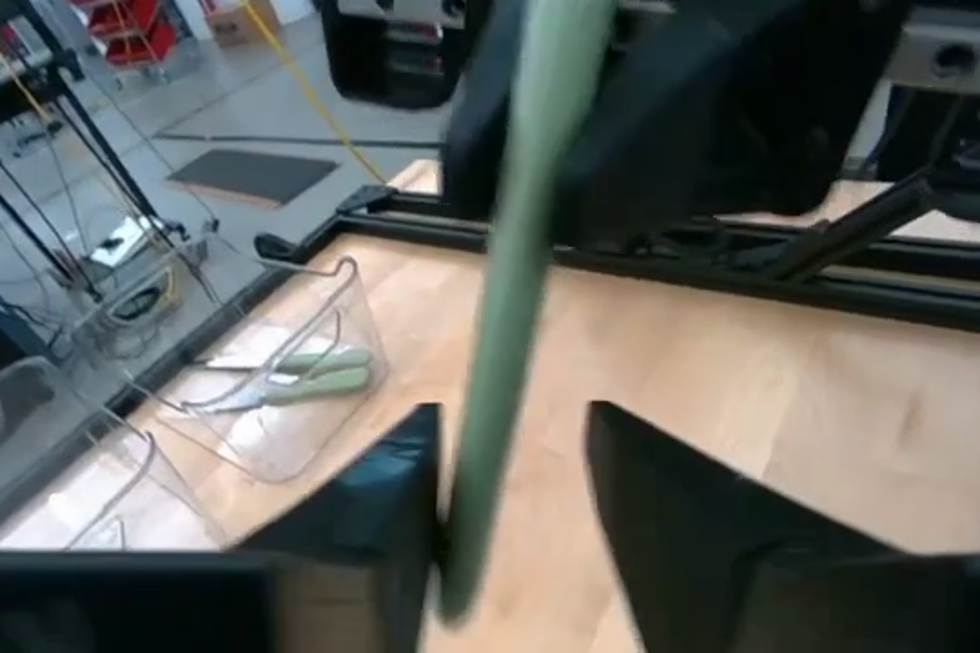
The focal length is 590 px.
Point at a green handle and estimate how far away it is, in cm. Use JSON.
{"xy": [345, 381], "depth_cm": 52.7}
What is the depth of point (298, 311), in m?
0.65
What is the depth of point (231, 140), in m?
4.17
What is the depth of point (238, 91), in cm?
496.4
